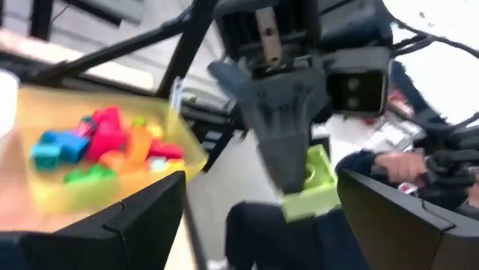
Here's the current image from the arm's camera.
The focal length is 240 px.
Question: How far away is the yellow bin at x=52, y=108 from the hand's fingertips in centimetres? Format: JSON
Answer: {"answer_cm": 44.1}

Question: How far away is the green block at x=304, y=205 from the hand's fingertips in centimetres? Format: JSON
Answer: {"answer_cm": 3.7}

